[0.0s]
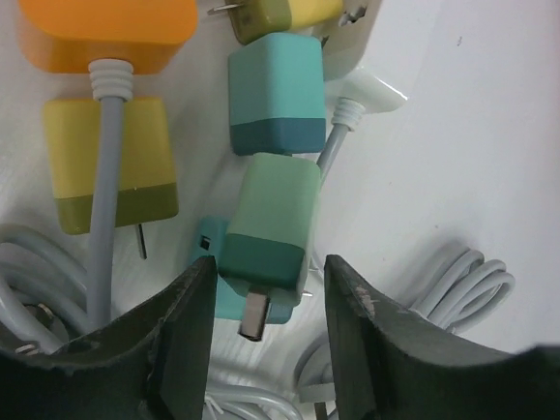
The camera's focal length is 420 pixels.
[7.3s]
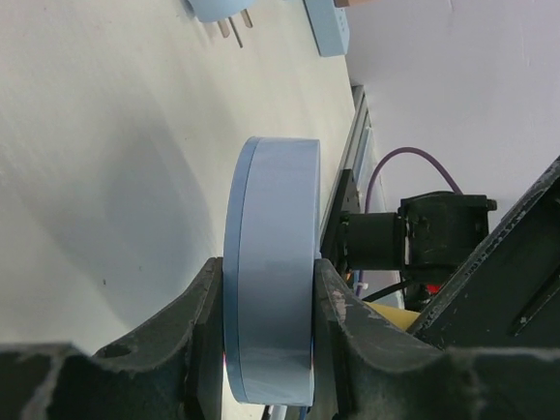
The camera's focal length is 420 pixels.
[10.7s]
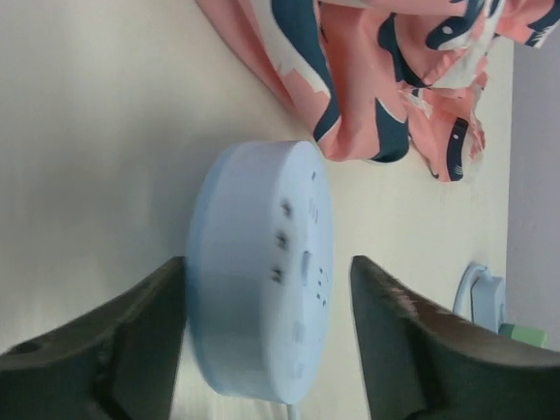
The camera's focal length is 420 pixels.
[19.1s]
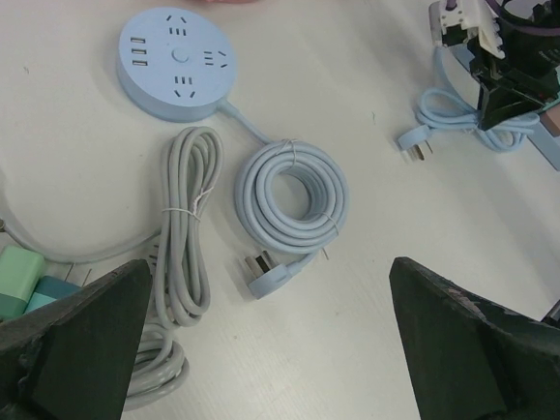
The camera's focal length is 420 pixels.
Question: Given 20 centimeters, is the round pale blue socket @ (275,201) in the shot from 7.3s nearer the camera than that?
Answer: yes

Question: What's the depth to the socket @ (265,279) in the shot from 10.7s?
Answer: 12.7 centimeters

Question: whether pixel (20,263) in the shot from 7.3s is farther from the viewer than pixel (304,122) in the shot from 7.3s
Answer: no

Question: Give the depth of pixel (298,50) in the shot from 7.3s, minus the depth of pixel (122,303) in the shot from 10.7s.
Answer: 28.6 centimeters

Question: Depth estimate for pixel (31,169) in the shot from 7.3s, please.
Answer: 13.5 centimeters

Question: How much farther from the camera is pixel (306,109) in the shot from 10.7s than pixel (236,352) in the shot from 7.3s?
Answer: 7.0 centimeters

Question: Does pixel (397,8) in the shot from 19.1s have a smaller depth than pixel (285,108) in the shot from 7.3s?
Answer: no

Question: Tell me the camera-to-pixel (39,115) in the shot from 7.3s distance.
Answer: 13.8 centimeters

